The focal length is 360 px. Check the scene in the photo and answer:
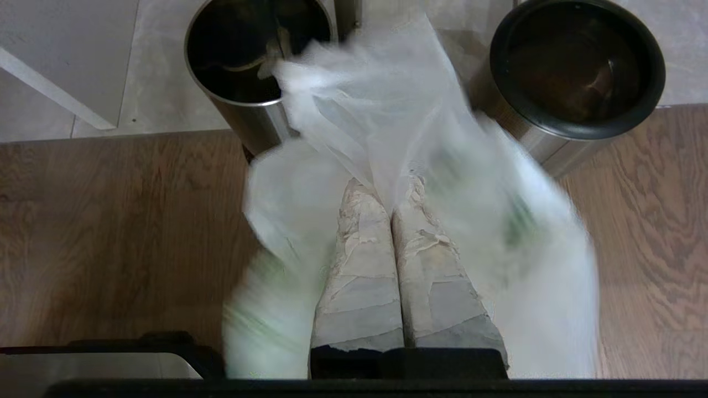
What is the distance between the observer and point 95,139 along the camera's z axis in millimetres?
769

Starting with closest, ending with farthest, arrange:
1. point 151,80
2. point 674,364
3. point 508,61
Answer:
point 508,61 < point 674,364 < point 151,80

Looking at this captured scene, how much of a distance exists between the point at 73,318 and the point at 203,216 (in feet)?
0.978

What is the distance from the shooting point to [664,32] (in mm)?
804

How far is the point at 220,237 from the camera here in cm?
69.9

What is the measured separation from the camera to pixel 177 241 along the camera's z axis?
69.9 centimetres

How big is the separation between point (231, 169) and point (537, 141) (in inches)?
22.28

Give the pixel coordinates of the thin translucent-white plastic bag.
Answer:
(387, 127)

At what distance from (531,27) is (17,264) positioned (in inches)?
38.80

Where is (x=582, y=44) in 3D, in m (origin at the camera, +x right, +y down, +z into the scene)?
(0.307, -0.214, 0.479)

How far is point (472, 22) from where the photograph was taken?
826mm

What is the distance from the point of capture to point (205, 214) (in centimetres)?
71.3

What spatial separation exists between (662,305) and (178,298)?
89.9 cm

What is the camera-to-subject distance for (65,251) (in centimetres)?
70.1

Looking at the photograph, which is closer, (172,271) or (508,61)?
(508,61)

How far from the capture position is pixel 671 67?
77.7 cm

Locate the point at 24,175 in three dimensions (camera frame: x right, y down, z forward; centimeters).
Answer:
(-69.7, -5.8, 74.9)

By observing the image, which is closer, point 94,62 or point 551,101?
point 551,101
